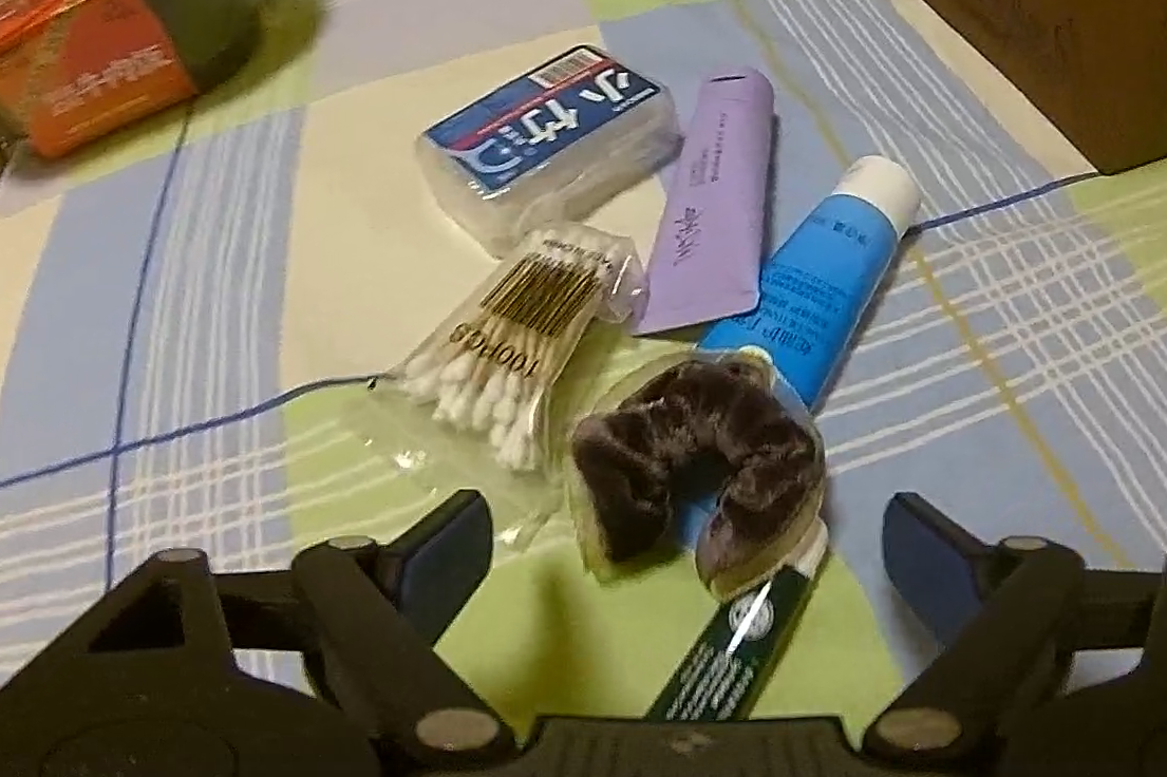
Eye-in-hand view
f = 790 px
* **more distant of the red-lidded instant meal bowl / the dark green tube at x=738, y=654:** red-lidded instant meal bowl
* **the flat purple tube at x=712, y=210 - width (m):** 0.037
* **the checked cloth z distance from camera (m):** 0.241
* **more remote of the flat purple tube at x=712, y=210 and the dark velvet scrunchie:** flat purple tube
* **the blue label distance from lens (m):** 0.261
